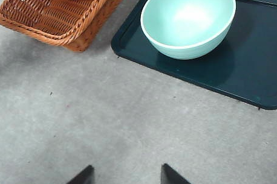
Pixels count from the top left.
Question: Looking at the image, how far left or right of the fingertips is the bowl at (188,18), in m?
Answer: 0.091 m right.

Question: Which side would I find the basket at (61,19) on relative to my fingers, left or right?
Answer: Left.

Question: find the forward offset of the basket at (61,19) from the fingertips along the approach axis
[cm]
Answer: Roughly 42.4 cm.

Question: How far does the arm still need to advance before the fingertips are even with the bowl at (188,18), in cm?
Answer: Roughly 31.9 cm.

